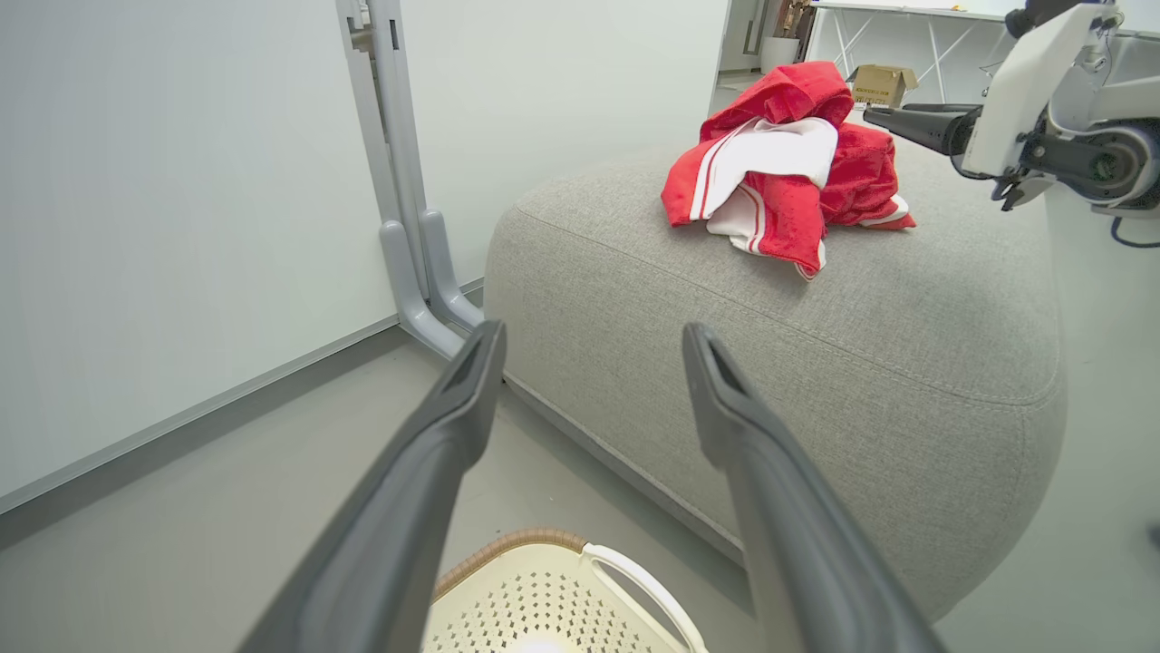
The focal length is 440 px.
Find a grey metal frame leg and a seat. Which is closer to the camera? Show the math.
Grey metal frame leg: at (414, 223), depth ~ 70.2 cm
Seat: at (816, 308), depth ~ 33.4 cm
Comparison: 33.4 < 70.2
Answer: seat
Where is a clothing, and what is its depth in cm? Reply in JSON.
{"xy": [778, 173], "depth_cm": 34.5}
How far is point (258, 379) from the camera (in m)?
0.605
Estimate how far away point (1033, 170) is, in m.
0.253
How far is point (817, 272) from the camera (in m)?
0.325
